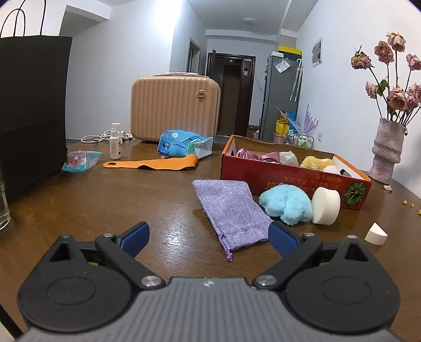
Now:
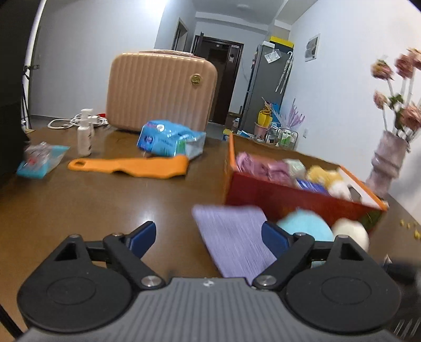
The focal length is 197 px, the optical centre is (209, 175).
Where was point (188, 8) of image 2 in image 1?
[198, 27]
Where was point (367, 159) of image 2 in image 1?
hidden
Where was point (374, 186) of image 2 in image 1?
[377, 173]
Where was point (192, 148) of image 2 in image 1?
[201, 150]
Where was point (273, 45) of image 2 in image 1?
[282, 55]
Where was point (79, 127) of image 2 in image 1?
[110, 137]
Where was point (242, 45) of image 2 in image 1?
[254, 57]
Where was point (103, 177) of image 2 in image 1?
[130, 171]
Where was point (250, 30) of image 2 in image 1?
[260, 42]
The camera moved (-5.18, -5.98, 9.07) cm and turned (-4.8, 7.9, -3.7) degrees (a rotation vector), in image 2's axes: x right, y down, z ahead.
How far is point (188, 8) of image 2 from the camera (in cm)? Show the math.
Same point in image 1: (198, 27)
Lens distortion: too large to triangulate
Depth by eye ≈ 280.3 cm
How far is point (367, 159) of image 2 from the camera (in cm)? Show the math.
Same point in image 1: hidden, so can't triangulate
Depth by eye ≈ 86.6 cm
